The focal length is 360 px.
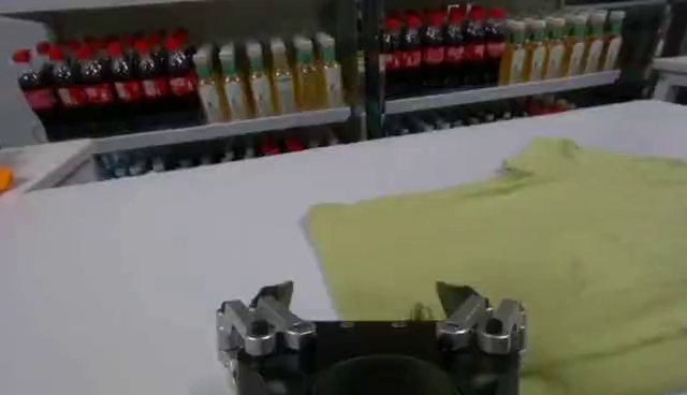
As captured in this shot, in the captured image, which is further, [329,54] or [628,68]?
[628,68]

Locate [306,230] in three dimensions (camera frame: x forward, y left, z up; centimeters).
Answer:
(39.7, 4.2, -3.1)

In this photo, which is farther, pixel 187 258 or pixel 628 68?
pixel 628 68

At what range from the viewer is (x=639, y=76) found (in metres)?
1.20

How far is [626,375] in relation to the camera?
0.22 meters

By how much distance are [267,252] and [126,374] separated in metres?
0.16

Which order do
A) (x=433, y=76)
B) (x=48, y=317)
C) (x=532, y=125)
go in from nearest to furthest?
1. (x=48, y=317)
2. (x=532, y=125)
3. (x=433, y=76)

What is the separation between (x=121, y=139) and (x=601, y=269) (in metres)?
1.10

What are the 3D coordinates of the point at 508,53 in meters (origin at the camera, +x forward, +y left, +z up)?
(1.160, -0.540, 0.491)

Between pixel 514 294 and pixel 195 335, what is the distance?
259 millimetres

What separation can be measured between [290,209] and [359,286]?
6.40 inches

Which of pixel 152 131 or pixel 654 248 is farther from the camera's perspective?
pixel 152 131

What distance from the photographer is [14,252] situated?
39.6 centimetres

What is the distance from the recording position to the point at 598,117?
0.67 metres

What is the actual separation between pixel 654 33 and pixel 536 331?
1392 mm

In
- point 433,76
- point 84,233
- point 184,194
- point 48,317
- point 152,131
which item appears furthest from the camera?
point 433,76

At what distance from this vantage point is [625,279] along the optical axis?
0.30 meters

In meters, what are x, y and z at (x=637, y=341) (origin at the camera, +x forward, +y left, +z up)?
(0.242, -0.201, -0.096)

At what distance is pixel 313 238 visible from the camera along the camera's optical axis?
14.94 inches

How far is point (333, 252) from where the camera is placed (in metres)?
0.36

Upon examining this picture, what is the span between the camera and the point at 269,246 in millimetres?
375

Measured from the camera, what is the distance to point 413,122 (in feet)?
4.39

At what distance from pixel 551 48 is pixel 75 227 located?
1.37 metres
